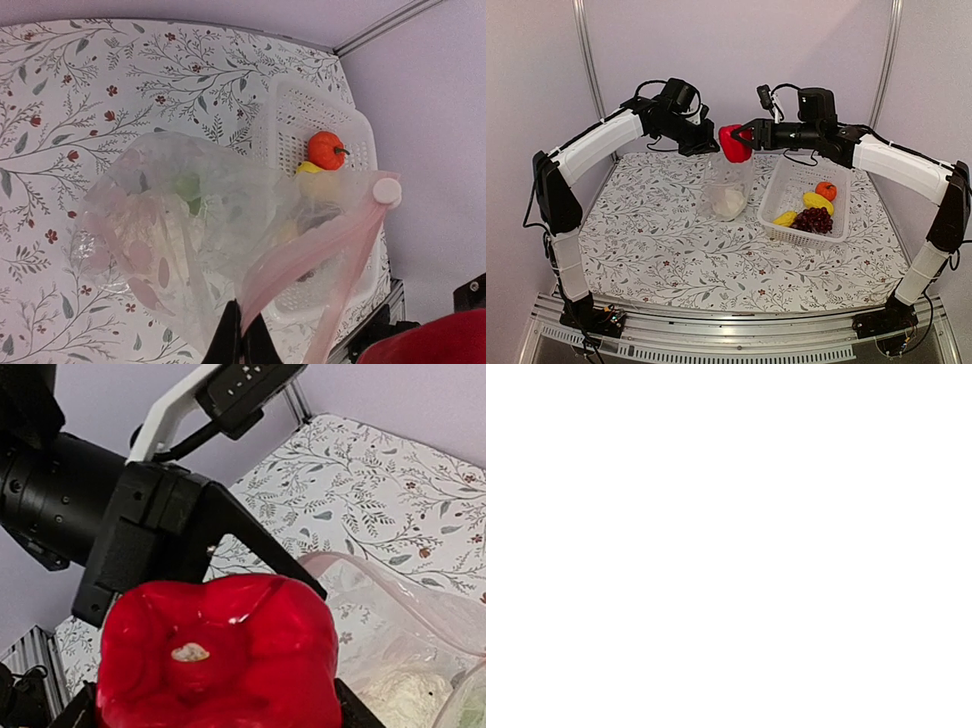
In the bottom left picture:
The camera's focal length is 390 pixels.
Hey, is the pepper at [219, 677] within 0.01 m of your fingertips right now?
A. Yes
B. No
B
